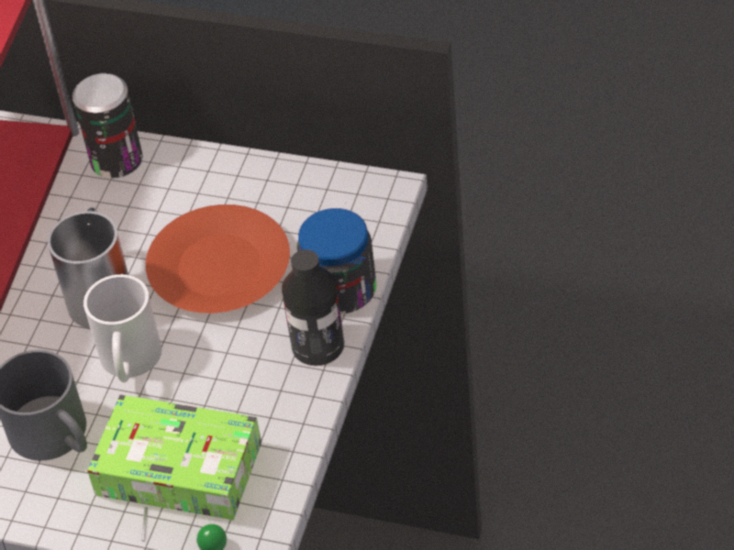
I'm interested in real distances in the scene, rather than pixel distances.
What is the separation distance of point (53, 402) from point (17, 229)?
0.268 metres

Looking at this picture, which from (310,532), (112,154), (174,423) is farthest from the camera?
(310,532)

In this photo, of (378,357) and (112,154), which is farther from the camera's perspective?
(378,357)

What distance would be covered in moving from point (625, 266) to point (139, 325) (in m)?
1.505

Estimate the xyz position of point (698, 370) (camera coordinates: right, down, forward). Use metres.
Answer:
(0.560, 0.162, 3.322)

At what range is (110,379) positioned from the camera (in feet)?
7.269

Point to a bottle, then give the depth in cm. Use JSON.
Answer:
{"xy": [312, 311], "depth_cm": 213.2}

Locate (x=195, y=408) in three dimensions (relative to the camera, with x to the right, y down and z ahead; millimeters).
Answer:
(-184, 144, 2118)

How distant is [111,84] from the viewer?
235.7cm

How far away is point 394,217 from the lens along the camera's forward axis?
92.27 inches

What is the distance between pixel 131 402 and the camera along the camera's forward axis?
83.87 inches

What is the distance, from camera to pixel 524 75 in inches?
150.75

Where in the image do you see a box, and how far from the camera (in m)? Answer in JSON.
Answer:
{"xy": [175, 456], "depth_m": 2.078}

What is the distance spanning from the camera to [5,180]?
2419mm

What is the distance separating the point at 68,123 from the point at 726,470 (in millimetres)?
1301

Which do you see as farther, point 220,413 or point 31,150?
point 31,150

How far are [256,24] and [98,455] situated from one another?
61.3 centimetres

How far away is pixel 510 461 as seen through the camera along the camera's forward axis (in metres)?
3.229

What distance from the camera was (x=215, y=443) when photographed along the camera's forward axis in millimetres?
2086
